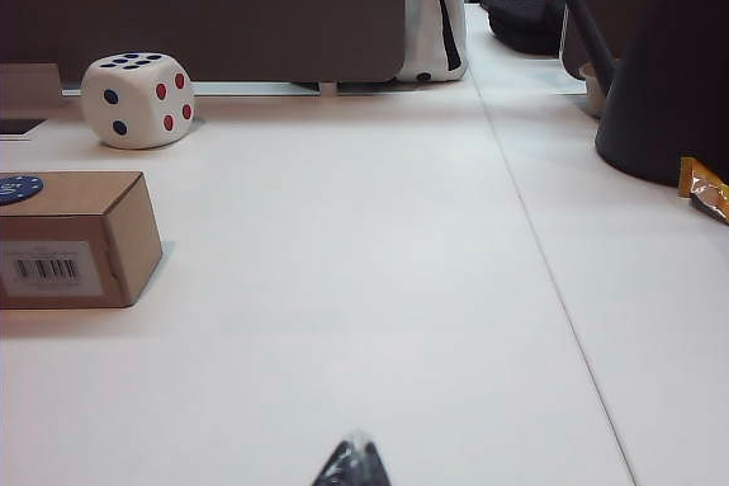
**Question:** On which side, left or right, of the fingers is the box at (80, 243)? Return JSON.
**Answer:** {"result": "left"}

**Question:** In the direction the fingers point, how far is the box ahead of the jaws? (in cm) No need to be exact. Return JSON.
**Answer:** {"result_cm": 22}

